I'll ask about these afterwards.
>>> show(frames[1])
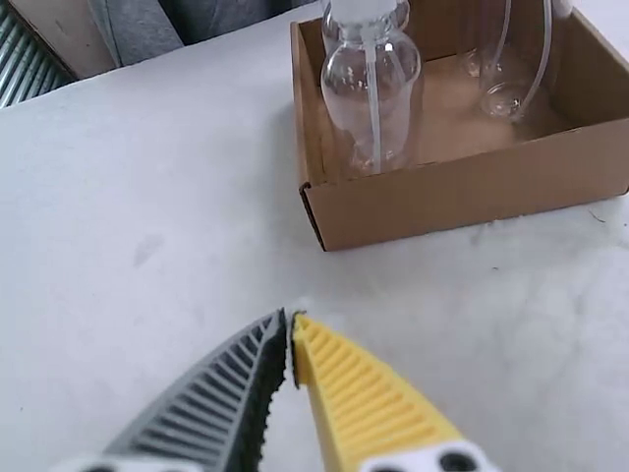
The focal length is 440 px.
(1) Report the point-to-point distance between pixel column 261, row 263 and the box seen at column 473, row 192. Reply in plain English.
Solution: Pixel column 261, row 263 and the box seen at column 473, row 192 sit about 12.6 cm from each other.
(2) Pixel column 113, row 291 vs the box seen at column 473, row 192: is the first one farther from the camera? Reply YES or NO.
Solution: YES.
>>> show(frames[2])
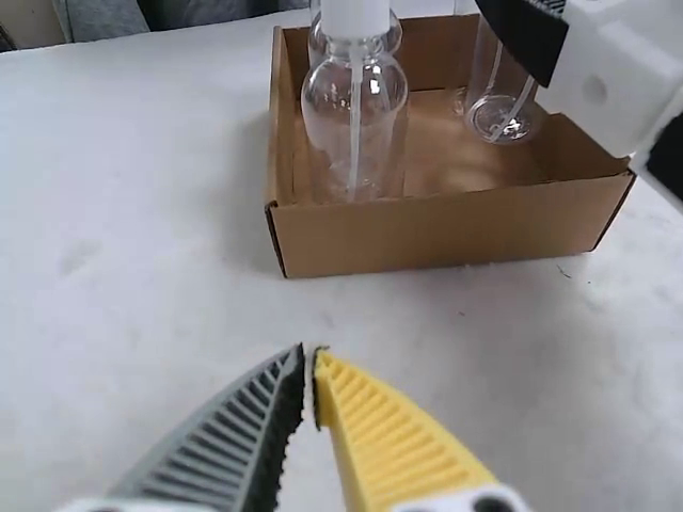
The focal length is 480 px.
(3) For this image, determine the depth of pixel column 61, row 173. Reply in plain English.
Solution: Looking through the camera, pixel column 61, row 173 is about 32.5 cm away.
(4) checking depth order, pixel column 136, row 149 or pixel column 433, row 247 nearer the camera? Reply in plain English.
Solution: Between pixel column 433, row 247 and pixel column 136, row 149, the nearer to the camera turns out to be pixel column 433, row 247.
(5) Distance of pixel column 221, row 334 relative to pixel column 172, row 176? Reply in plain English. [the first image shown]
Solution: The segment joining pixel column 172, row 176 and pixel column 221, row 334 has a length of 14.6 cm.
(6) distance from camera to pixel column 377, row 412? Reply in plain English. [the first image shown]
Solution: The z-distance from the camera to pixel column 377, row 412 is 9.5 cm.
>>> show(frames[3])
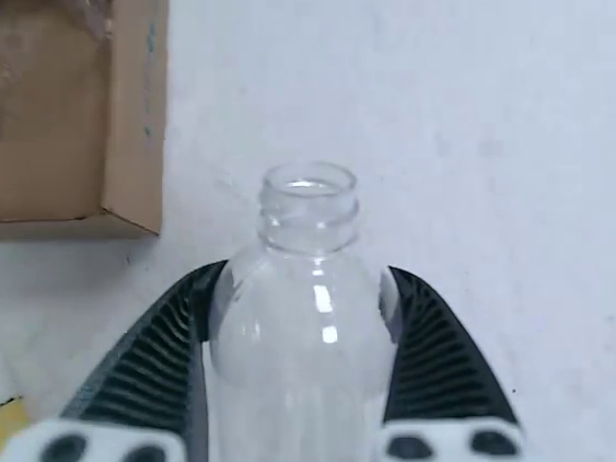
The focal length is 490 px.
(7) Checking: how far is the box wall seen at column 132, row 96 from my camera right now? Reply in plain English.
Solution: The box wall seen at column 132, row 96 lies at roughly 22.9 cm from the camera.
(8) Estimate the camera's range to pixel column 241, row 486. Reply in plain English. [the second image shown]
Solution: The camera sees pixel column 241, row 486 at a depth of 8.2 cm.
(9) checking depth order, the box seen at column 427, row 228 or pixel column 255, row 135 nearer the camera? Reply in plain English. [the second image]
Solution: Depth-wise, of the box seen at column 427, row 228 and pixel column 255, row 135, the nearer is the box seen at column 427, row 228.
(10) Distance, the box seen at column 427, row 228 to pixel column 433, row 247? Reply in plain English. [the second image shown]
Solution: The box seen at column 427, row 228 and pixel column 433, row 247 sit about 1.7 cm from each other.
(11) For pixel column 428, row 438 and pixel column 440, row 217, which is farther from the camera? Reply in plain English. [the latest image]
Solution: When pixel column 428, row 438 and pixel column 440, row 217 are compared by camera distance, the farther is pixel column 440, row 217.
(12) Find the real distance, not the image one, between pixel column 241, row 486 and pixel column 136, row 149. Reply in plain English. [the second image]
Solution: The distance of pixel column 241, row 486 from pixel column 136, row 149 is about 30.8 cm.
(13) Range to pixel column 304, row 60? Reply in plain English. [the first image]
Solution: Pixel column 304, row 60 lies at roughly 30.7 cm from the camera.
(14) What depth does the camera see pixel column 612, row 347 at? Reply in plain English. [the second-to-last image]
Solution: The distance from the camera to pixel column 612, row 347 is 23.0 cm.
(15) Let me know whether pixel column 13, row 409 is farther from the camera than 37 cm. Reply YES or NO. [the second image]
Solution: NO.
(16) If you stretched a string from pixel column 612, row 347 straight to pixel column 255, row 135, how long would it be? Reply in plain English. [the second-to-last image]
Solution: The segment joining pixel column 612, row 347 and pixel column 255, row 135 has a length of 26.0 cm.
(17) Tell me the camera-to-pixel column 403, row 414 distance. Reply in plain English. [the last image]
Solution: From where the picture was taken, pixel column 403, row 414 is about 8.8 cm away.
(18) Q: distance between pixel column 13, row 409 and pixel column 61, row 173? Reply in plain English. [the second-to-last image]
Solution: Pixel column 61, row 173 lies at a distance from pixel column 13, row 409 of about 16.6 cm.
